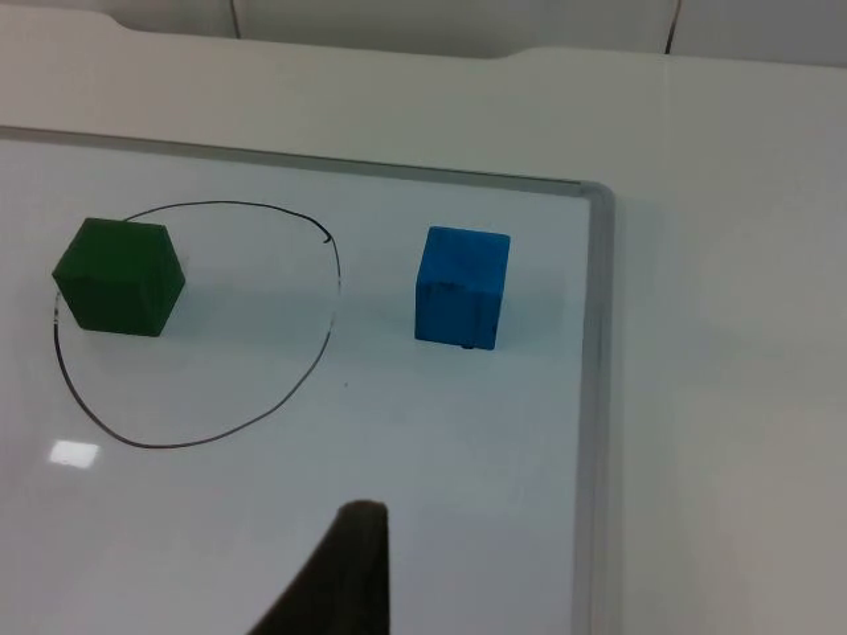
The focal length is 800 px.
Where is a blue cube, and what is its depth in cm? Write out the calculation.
Pixel: (462, 287)
Edge pixels: (452, 343), (467, 231)
Apparent size = √((467 − 452)² + (343 − 231)²) = 113 px
Physical size ≈ 6.9 cm
Distance = focal length × physical size ÷ apparent size = 800 × 6.9 ÷ 113 = 48.8 cm
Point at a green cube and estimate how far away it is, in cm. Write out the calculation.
Pixel: (117, 274)
Edge pixels: (53, 270), (184, 283)
Apparent size = √((184 − 53)² + (283 − 270)²) = 132 px
Physical size ≈ 7.8 cm
Distance = focal length × physical size ÷ apparent size = 800 × 7.8 ÷ 132 = 47.3 cm
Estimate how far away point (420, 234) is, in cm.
56.2
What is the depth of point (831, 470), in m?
0.440
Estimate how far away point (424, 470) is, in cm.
43.6
